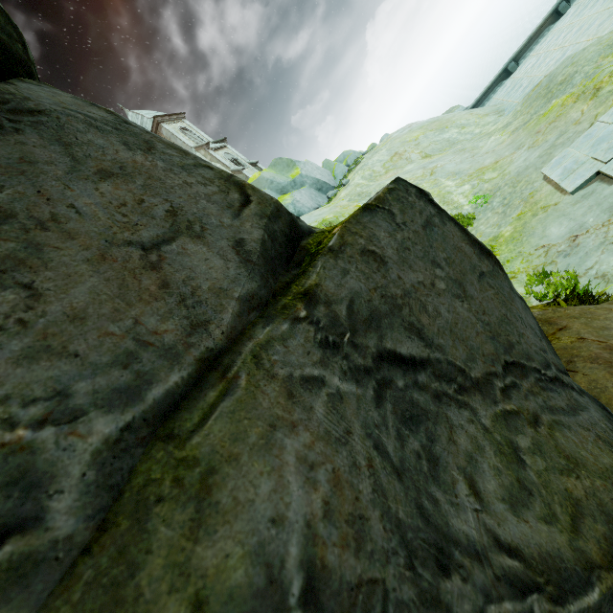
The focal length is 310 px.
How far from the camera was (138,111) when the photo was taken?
3675 centimetres

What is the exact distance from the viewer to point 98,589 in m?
0.50

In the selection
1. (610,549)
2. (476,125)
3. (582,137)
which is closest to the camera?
(610,549)

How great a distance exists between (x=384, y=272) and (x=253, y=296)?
0.69 m

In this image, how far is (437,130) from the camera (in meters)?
21.2

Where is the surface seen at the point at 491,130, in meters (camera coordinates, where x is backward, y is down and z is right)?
(-17.09, -9.80, 10.34)

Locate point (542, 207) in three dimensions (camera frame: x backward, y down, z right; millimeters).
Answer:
(-8367, -2706, 6445)

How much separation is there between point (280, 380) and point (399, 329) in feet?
2.18

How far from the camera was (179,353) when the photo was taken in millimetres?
832

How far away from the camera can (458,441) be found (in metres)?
1.13

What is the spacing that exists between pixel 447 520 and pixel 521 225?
10.1m

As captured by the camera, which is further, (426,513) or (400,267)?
(400,267)

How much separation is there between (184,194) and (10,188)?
0.51 m

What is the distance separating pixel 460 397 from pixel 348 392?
61 cm

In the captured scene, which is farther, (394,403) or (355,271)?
(355,271)

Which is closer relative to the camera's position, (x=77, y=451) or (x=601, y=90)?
(x=77, y=451)

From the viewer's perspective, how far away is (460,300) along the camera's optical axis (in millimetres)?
1641

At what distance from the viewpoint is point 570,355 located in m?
2.59

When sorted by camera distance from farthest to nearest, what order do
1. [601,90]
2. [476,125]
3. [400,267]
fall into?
[476,125], [601,90], [400,267]

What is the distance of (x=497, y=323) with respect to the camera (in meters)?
1.72

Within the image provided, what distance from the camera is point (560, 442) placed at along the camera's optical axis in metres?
1.29

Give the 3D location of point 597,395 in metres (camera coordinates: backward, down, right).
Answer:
(-2.24, 0.65, 2.12)

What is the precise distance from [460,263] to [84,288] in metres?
1.83
